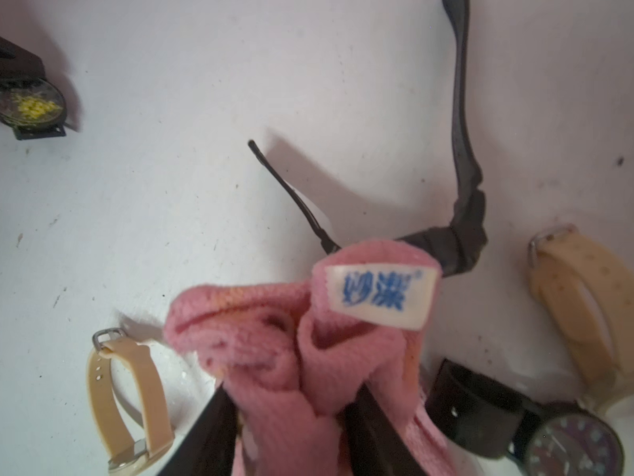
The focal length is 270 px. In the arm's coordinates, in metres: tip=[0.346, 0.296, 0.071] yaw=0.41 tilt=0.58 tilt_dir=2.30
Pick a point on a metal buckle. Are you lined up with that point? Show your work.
Metal buckle: at (550, 233)
Spot straight below the gripper: (315, 344)
Gap right in the picture ≈ 0.102 m
Gap up in the picture ≈ 0.055 m
Picture right, in the arm's axes = (cos(yaw), sin(yaw)) = (cos(0.41), sin(0.41)) = (0.917, 0.399)
Picture up, in the arm's axes = (-sin(yaw), cos(yaw)) = (-0.399, 0.917)
Move = gap right × picture right + gap up × picture up = 0.102 × (0.917, 0.399) + 0.055 × (-0.399, 0.917) = (0.072, 0.091) m
Goal = tip + move = (0.346, 0.296) + (0.072, 0.091) = (0.418, 0.387) m
Length of the move = √(0.072² + 0.091²) = 0.116 m
Lined up (within 0.02 m)? 0.116 ≥ 0.02, so no
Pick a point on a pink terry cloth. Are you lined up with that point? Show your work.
Pink terry cloth: at (295, 356)
Spot straight below the gripper: (315, 344)
Gap right in the picture ≈ 0.004 m
Gap up in the picture ≈ 0.018 m (as if seen from straight overhead; perspective puts the point's pixel below the landing spot)
Picture right, in the arm's axes = (cos(yaw), sin(yaw)) = (cos(0.41), sin(0.41)) = (0.917, 0.399)
Picture up, in the arm's axes = (-sin(yaw), cos(yaw)) = (-0.399, 0.917)
Move = gap right × picture right + gap up × picture up = 0.004 × (0.917, 0.399) + 0.018 × (-0.399, 0.917) = (-0.004, 0.018) m
Goal = tip + move = (0.346, 0.296) + (-0.004, 0.018) = (0.342, 0.314) m
Length of the move = √((-0.004)² + 0.018²) = 0.018 m
Lined up (within 0.02 m)? 0.018 < 0.02, so yes
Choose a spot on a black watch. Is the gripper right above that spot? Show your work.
Black watch: at (556, 440)
Spot straight below the gripper: (315, 344)
Gap right in the picture ≈ 0.106 m
Gap up in the picture ≈ -0.027 m
Picture right, in the arm's axes = (cos(yaw), sin(yaw)) = (cos(0.41), sin(0.41)) = (0.917, 0.399)
Picture up, in the arm's axes = (-sin(yaw), cos(yaw)) = (-0.399, 0.917)
Move = gap right × picture right + gap up × picture up = 0.106 × (0.917, 0.399) + (-0.027) × (-0.399, 0.917) = (0.108, 0.018) m
Goal = tip + move = (0.346, 0.296) + (0.108, 0.018) = (0.454, 0.314) m
Length of the move = √(0.108² + 0.018²) = 0.109 m
Lined up (within 0.02 m)? 0.109 ≥ 0.02, so no
